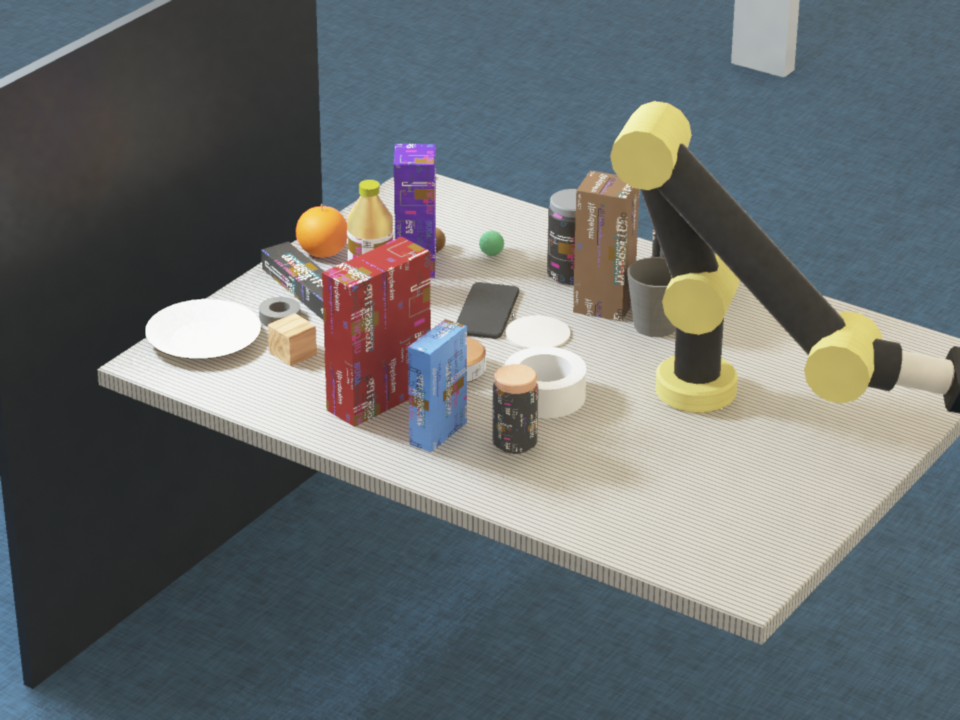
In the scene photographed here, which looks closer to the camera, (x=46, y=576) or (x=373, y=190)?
(x=373, y=190)

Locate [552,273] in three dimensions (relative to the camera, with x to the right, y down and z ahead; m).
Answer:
(0.111, -0.133, 3.932)

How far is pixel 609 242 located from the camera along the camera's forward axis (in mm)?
3777

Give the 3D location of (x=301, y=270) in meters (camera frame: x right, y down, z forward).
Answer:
(-0.271, -0.136, 3.896)

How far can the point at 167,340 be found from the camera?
148.56 inches

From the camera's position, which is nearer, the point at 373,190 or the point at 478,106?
the point at 373,190

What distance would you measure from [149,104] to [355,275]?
636 mm

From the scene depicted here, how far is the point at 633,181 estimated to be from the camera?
11.398 feet

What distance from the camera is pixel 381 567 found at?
4444 millimetres

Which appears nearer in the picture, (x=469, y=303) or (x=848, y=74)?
(x=469, y=303)

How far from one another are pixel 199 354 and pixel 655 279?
0.686 metres

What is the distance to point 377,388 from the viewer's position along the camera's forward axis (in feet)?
11.777

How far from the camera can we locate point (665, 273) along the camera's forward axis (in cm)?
382.2

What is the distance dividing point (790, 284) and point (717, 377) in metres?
0.261

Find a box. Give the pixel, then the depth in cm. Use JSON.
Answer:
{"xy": [416, 196], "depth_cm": 387.4}

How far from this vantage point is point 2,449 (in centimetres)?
391.8

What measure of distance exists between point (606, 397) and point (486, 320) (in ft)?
0.867

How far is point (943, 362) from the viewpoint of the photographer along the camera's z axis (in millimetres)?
3439
